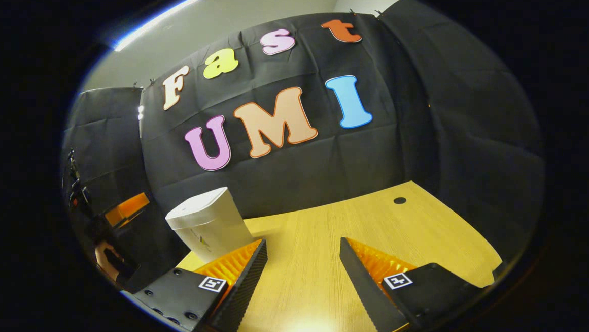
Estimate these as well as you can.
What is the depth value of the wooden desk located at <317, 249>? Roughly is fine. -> 45 cm
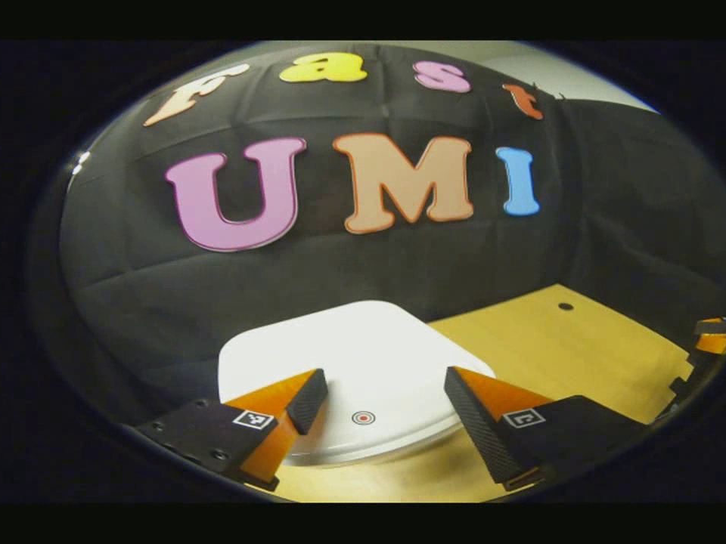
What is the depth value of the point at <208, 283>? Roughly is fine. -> 48 cm
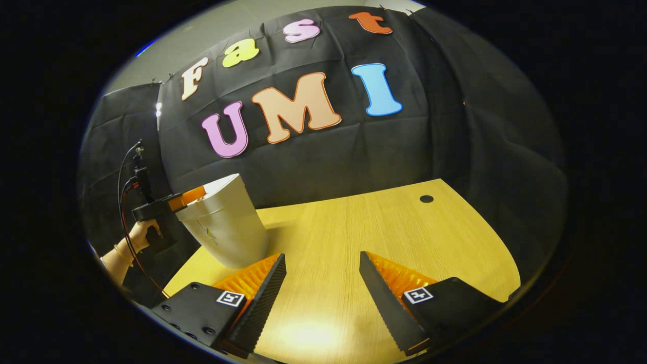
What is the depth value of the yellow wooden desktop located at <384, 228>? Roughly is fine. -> 46 cm
